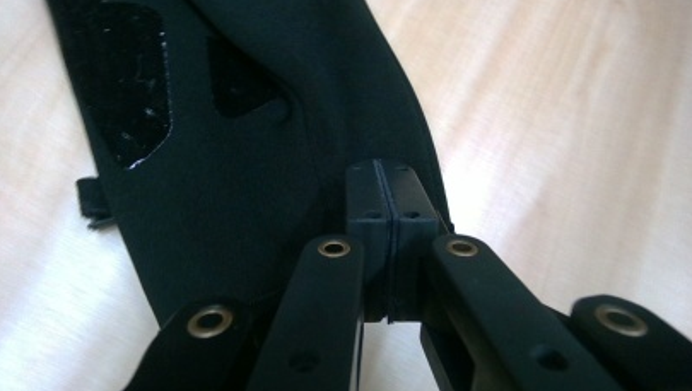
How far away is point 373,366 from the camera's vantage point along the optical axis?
0.343 ft

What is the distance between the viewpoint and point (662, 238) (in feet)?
0.428

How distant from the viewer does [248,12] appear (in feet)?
0.369

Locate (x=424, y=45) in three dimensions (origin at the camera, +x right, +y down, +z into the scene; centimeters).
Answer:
(3.0, -5.7, 14.0)

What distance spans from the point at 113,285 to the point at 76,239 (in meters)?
0.017

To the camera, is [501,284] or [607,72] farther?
[607,72]

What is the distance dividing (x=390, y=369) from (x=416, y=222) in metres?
0.051

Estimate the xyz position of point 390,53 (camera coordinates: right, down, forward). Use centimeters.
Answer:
(1.5, -4.7, 12.2)

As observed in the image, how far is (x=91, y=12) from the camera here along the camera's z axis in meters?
0.107

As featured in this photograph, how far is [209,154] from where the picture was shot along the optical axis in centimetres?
10.2

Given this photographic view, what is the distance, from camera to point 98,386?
94 millimetres

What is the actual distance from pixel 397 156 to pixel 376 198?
0.028 m

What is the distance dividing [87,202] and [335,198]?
6.9 cm

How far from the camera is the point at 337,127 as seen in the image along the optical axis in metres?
0.109

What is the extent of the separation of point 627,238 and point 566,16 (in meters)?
0.096

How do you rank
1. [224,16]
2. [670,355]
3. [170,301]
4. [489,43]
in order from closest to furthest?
[670,355] → [170,301] → [224,16] → [489,43]

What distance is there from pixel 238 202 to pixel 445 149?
7.1 centimetres

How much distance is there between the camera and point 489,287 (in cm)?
6.3

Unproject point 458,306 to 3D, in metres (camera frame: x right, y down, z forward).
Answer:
(0.019, 0.019, 0.062)

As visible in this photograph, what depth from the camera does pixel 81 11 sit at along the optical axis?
106mm

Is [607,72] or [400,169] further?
[607,72]

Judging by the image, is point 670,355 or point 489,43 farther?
point 489,43

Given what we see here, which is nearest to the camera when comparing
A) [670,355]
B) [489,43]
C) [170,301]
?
[670,355]
